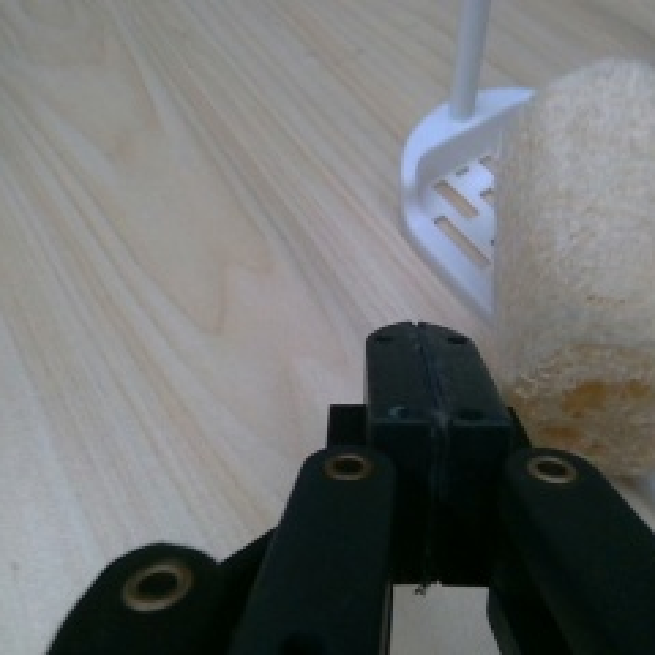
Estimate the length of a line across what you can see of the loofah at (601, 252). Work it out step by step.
Real size ~ 8.8 cm
Edges: (560, 80), (653, 470)
Size in the image = sqrt((653 - 560)**2 + (470 - 80)**2) = 401 px
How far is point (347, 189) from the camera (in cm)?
18.5
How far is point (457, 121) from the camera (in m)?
0.176
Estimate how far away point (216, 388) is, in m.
0.153
